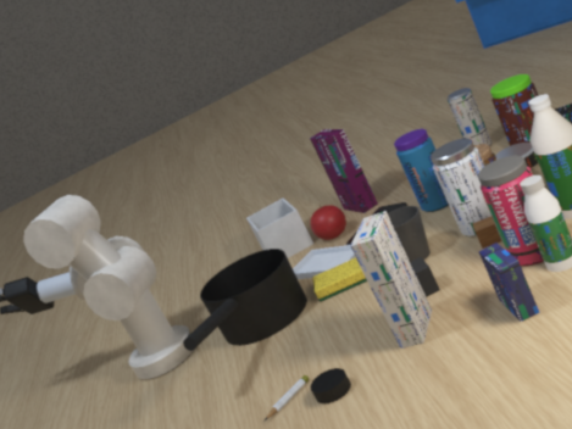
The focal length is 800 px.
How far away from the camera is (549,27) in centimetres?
240.1

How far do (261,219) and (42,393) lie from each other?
582mm

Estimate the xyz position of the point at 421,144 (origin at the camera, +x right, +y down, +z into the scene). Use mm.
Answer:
(251, -130, 1493)

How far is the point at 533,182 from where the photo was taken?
3.617 ft

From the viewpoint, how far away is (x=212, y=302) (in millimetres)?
1371

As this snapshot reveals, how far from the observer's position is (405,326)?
1122mm

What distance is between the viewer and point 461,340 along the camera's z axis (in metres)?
1.089

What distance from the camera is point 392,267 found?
43.43 inches

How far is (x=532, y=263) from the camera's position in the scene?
117.7 cm

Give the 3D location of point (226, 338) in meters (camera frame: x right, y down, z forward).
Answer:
(-0.106, 0.219, 1.419)

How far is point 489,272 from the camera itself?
110.4 cm

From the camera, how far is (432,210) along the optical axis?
1532mm

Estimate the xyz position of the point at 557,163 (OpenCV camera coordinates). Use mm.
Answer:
(415, -77, 1224)

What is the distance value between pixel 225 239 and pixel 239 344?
2.042 ft

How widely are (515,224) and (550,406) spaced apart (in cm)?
33.8
